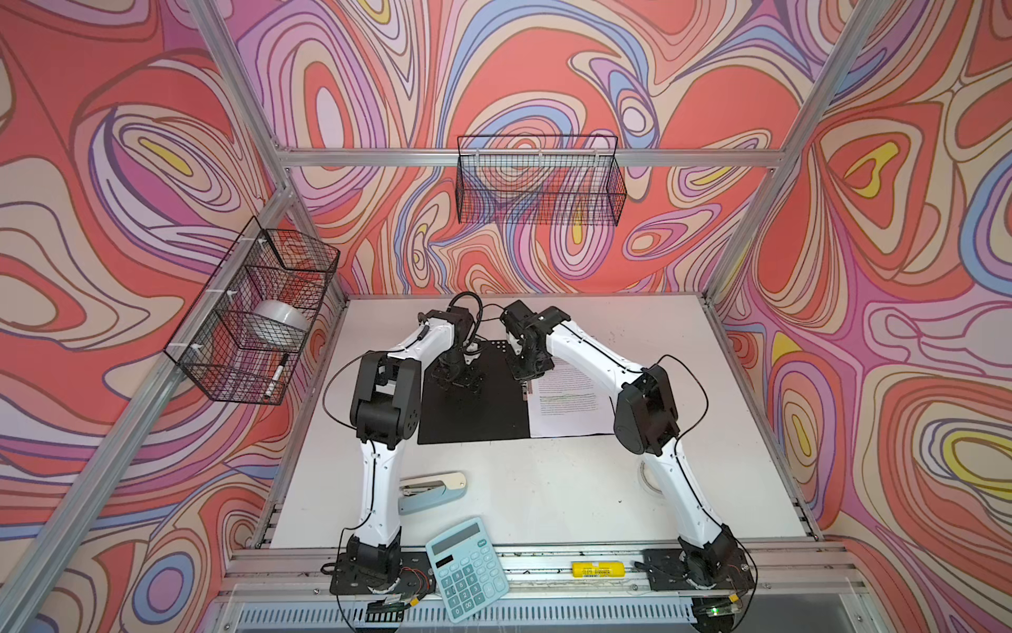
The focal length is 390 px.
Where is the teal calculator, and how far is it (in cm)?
(469, 576), 72.3 cm
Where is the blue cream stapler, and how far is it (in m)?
(421, 493), 0.819 m
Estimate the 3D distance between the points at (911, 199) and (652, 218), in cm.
52.0
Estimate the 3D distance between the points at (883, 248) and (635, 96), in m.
0.565
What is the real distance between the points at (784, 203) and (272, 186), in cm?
125.6
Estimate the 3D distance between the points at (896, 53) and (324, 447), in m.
1.375
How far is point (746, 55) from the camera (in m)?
0.795
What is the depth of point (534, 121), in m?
0.893
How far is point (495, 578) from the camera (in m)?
0.724
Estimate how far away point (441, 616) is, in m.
0.706
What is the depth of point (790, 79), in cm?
82.8
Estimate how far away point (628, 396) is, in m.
0.584
